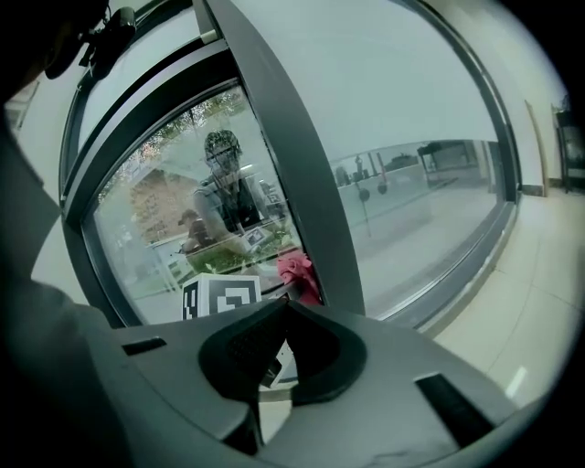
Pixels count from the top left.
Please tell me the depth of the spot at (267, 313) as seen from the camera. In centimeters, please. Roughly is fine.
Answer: 8cm
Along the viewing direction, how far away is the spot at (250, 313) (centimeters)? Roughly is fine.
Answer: 8cm
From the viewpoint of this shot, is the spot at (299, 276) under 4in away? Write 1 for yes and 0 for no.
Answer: 0
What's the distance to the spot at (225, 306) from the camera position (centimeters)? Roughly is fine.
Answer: 13cm
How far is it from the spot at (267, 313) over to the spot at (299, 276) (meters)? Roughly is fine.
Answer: 0.17m
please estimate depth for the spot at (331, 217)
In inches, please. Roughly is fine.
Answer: 7in
